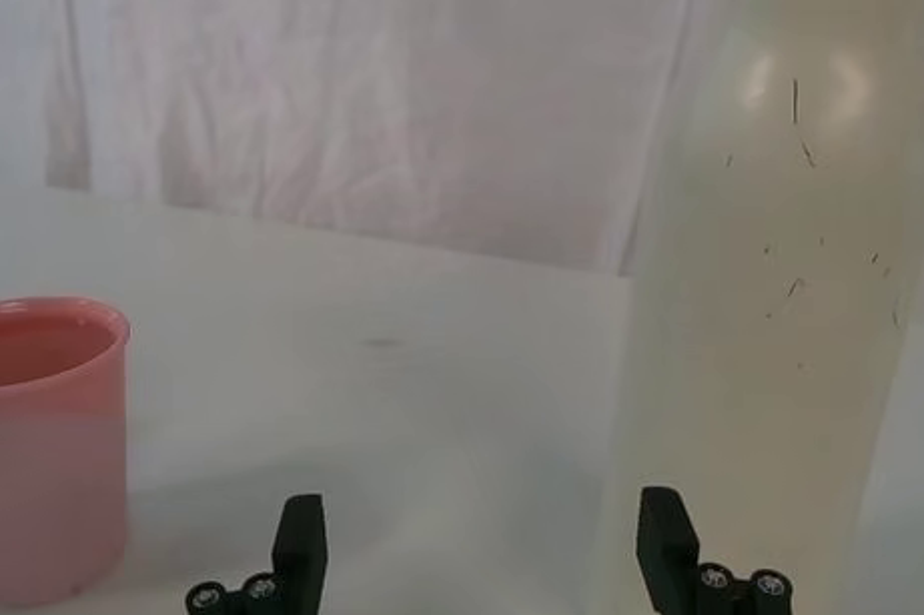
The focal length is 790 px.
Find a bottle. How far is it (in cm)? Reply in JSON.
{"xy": [790, 207], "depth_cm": 16.3}
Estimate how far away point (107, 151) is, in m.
0.76
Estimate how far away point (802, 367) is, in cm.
17.4
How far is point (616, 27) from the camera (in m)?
0.57
